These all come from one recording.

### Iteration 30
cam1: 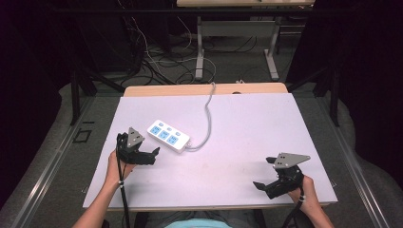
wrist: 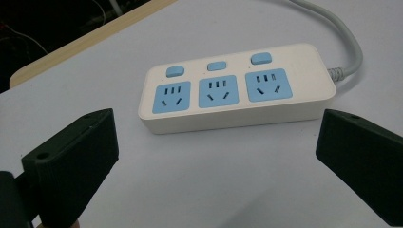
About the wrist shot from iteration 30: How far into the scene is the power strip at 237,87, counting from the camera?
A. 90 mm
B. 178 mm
B

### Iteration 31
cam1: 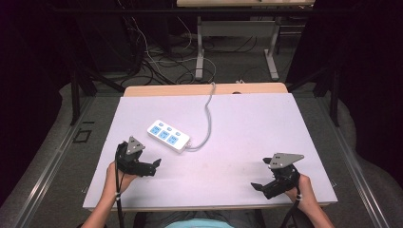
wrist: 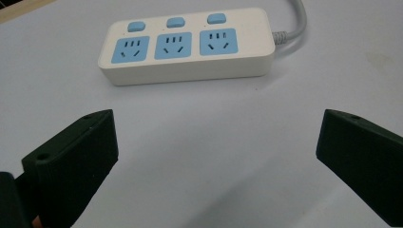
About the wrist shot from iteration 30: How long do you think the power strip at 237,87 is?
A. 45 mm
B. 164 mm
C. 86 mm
B
